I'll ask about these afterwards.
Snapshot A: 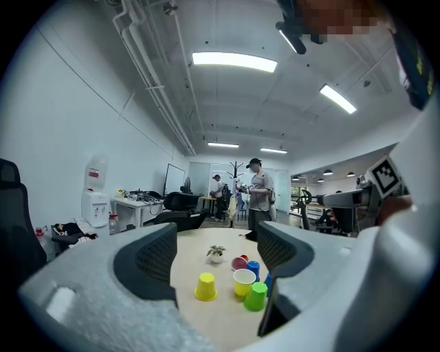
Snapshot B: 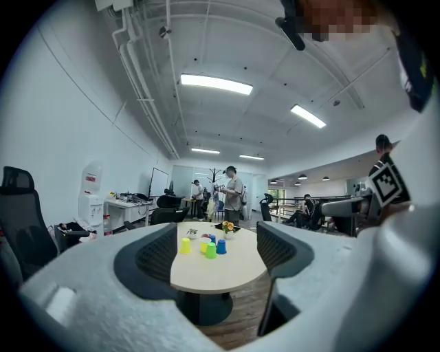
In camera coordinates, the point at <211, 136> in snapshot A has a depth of 4.71 meters.
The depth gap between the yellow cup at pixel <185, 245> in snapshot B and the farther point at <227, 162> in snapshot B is 5.07 meters.
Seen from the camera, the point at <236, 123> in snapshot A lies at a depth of 3.94 meters.
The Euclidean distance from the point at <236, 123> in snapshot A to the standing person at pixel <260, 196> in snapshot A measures 3.33 meters.
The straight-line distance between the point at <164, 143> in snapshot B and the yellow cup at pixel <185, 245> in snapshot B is 3.74 meters.
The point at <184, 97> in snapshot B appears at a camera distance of 2.58 meters.
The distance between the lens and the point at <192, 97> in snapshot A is 2.71 meters.
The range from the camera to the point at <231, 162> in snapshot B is 5.61 meters.
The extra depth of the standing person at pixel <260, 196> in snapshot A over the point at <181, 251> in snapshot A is 1.14 meters.
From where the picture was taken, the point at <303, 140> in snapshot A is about 4.13 meters away.
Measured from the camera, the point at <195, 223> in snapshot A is 0.83 meters away.
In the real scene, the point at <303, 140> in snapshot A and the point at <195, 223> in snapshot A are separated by 5.79 meters, point to point.
